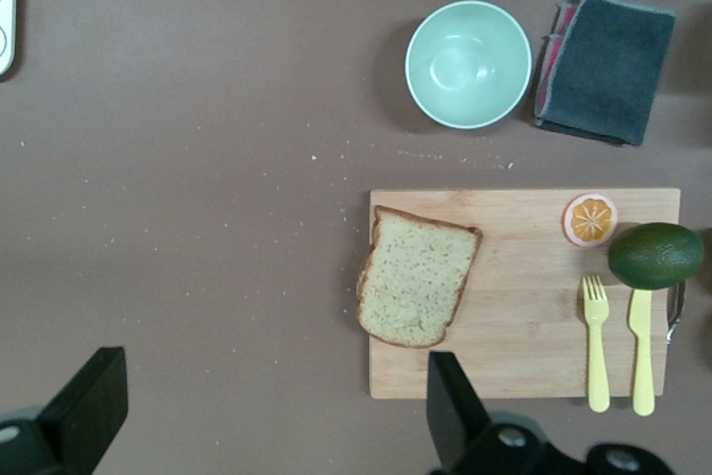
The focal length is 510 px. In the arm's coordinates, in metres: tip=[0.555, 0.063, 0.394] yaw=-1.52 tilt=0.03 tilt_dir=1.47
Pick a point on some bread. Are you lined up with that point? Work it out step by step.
Bread: pixel (416, 267)
Going straight down, the gripper lands at: (313, 191)
Error right in the picture ≈ 0.106 m
Error up in the picture ≈ -0.077 m
Picture right, in the arm's axes = (cos(yaw), sin(yaw)) = (cos(-1.52), sin(-1.52)) = (0.051, -0.999)
Picture up, in the arm's axes = (-sin(yaw), cos(yaw)) = (0.999, 0.051)
Move = error right * picture right + error up * picture up = 0.106 * (0.051, -0.999) + (-0.077) * (0.999, 0.051) = (-0.072, -0.110) m
Target = tip + move = (0.555, 0.063) + (-0.072, -0.110) = (0.483, -0.047) m
Length of the move = sqrt((-0.072)^2 + (-0.110)^2) = 0.131 m
Lined up (within 0.02 m)? 0.131 >= 0.02, so no
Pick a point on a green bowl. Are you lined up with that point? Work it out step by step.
Green bowl: pixel (469, 58)
Going straight down, the gripper lands at: (313, 191)
Error right in the picture ≈ 0.160 m
Error up in the picture ≈ 0.136 m
Picture right, in the arm's axes = (cos(yaw), sin(yaw)) = (cos(-1.52), sin(-1.52)) = (0.051, -0.999)
Picture up, in the arm's axes = (-sin(yaw), cos(yaw)) = (0.999, 0.051)
Move = error right * picture right + error up * picture up = 0.160 * (0.051, -0.999) + 0.136 * (0.999, 0.051) = (0.144, -0.153) m
Target = tip + move = (0.555, 0.063) + (0.144, -0.153) = (0.699, -0.090) m
Length of the move = sqrt(0.144^2 + (-0.153)^2) = 0.210 m
Lined up (within 0.02 m)? 0.210 >= 0.02, so no
